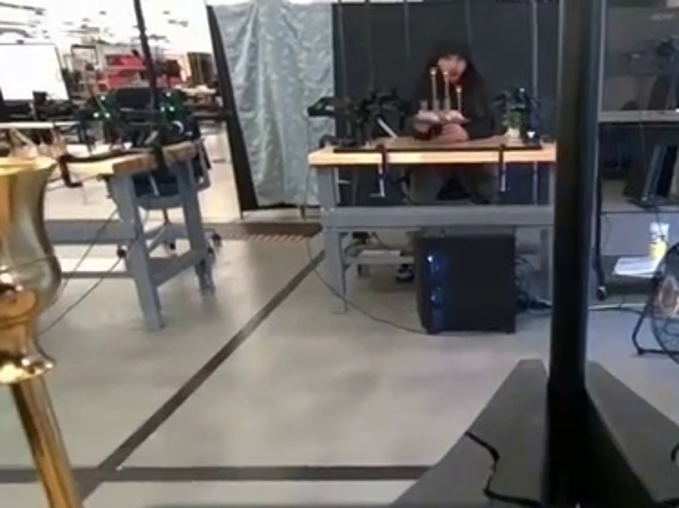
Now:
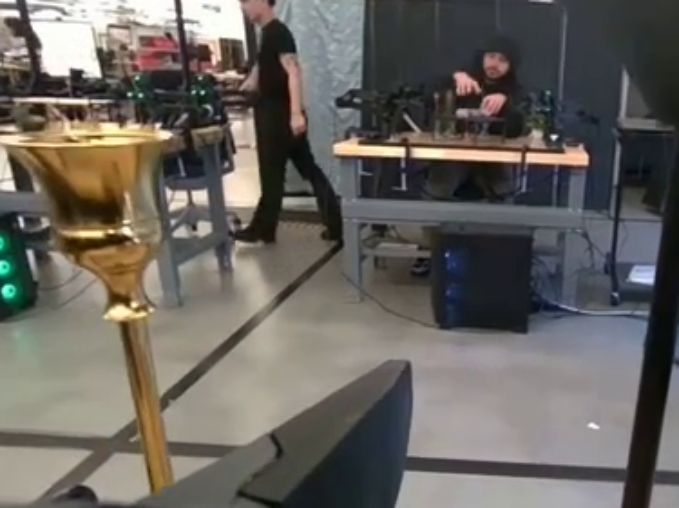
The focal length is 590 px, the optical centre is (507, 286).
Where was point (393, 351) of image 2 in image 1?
[382, 360]
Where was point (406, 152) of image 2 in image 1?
[383, 158]
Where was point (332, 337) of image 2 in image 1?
[319, 349]
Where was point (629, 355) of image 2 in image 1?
[618, 348]
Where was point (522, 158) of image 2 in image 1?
[500, 157]
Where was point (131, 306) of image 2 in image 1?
[22, 364]
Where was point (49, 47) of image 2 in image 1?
[10, 71]
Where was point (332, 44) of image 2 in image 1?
[302, 53]
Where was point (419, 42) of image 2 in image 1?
[389, 46]
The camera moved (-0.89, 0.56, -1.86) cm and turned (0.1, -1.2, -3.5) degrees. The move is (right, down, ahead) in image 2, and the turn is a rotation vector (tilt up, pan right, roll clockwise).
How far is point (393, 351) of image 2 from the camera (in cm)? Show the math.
Match in image 1: (382, 360)
Lens distortion: small
Corrected for the turn = (382, 360) rotated by (-0.1, 1.2, 3.5) degrees = (391, 353)
Disparity in x = 391 - 393 = -2 px, too small to triangulate
Depth by eye ≈ 261.0 cm
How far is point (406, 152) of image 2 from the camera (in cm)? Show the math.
Match in image 1: (383, 158)
Lens distortion: small
Corrected for the turn = (383, 158) rotated by (-0.1, 1.2, 3.5) degrees = (404, 153)
Disparity in x = 404 - 406 = -2 px, too small to triangulate
Depth by eye ≈ 275.6 cm
